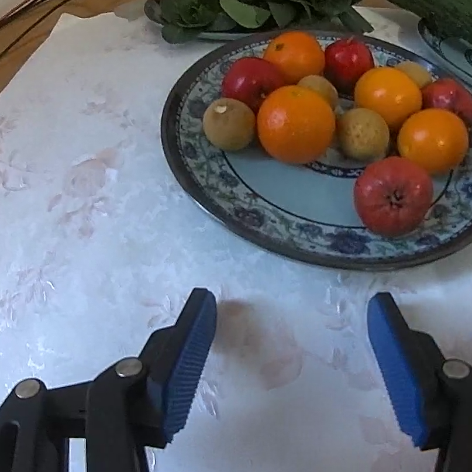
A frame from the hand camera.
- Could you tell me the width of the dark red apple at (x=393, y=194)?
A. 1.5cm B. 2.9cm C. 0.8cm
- B
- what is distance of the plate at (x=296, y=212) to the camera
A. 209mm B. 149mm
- B
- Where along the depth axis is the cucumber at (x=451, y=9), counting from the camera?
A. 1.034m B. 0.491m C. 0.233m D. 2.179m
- C
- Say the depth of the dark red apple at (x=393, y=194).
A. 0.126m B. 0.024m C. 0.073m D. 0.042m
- A
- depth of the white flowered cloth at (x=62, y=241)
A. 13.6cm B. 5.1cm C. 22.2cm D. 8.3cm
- A
